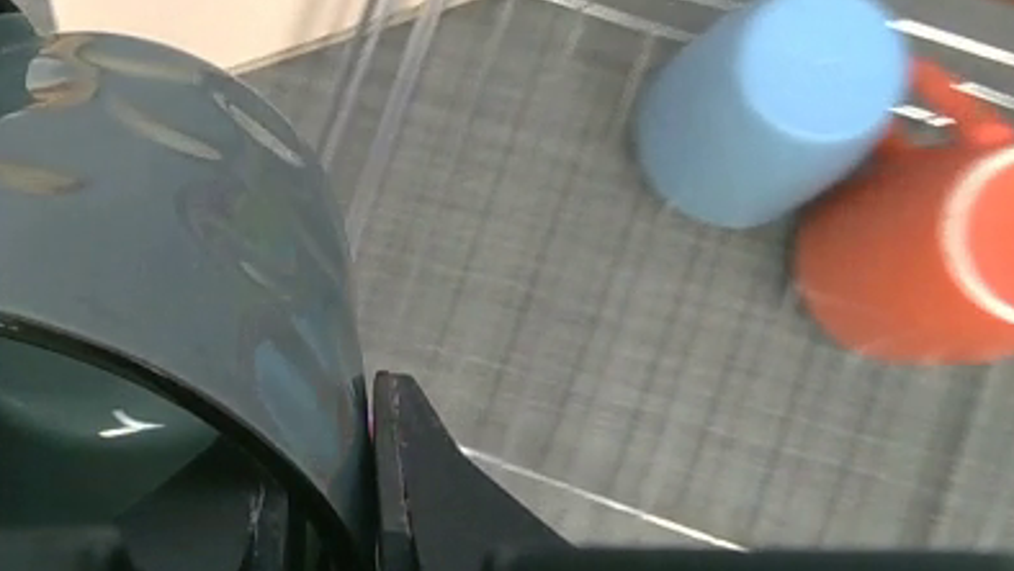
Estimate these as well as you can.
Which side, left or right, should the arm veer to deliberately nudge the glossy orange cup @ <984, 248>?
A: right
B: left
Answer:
A
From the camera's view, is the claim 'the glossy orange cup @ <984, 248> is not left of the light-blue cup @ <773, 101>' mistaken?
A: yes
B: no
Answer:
B
